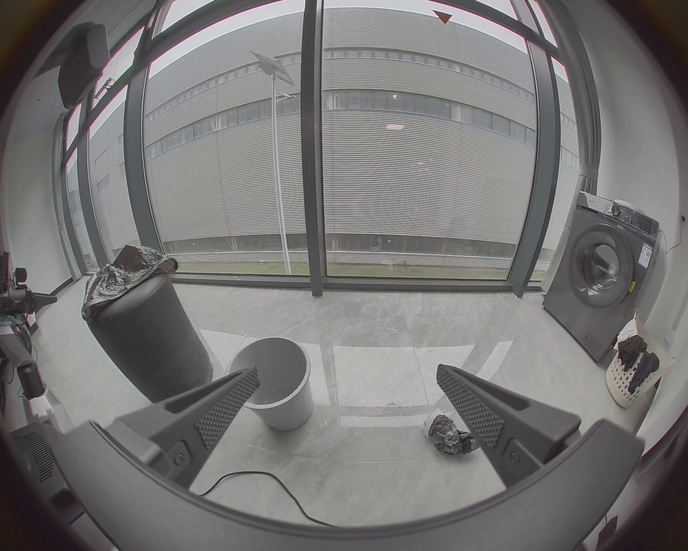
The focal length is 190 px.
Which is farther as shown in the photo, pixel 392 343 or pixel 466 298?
pixel 466 298

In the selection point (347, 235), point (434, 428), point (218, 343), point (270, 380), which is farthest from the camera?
point (347, 235)

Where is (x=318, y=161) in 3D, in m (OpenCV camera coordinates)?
(-0.131, -0.580, 0.857)

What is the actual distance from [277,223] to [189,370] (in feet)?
2.89

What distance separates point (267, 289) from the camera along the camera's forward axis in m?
1.18

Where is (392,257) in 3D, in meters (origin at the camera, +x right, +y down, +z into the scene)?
(0.303, -0.118, 1.145)

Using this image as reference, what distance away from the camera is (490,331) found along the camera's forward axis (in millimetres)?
814

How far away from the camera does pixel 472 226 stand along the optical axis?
102.5cm

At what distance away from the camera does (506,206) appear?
3.090 feet

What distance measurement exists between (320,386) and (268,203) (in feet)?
3.31

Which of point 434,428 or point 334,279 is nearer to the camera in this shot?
point 434,428

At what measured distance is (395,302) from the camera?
3.519 feet

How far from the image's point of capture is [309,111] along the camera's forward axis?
70.0 centimetres

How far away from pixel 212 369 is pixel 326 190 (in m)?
1.04

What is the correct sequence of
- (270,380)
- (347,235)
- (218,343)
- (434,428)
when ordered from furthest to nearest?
1. (347,235)
2. (218,343)
3. (270,380)
4. (434,428)

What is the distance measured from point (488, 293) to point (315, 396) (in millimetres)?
1308

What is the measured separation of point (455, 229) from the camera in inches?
40.98

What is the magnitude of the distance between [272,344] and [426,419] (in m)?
0.55

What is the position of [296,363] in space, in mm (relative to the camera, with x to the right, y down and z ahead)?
(-148, 274, 539)

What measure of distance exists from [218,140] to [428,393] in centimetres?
167.3

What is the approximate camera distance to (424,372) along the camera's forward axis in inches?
26.07

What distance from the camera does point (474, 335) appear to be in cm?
80.8
